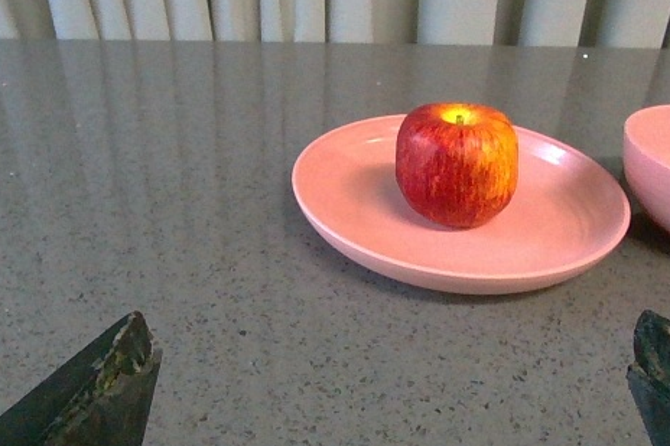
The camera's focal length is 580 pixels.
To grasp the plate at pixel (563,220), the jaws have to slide right.
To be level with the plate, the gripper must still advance 8.7 inches.
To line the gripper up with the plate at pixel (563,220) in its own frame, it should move 5.3 inches right and 4.6 inches down.
